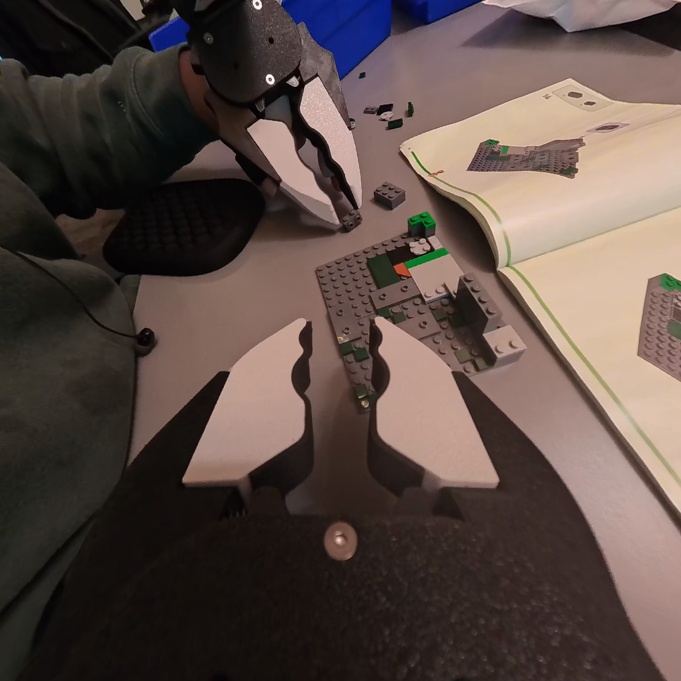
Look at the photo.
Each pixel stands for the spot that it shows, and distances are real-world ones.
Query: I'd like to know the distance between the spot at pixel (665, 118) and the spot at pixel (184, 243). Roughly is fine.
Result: Around 0.39m.
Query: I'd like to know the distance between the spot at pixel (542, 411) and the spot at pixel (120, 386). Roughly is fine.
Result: Around 0.28m.
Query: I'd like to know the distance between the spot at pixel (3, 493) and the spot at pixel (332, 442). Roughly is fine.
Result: Around 0.17m.
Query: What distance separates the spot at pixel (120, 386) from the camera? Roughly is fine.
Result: Around 0.21m.
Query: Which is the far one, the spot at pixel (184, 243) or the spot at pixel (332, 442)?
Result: The spot at pixel (184, 243).
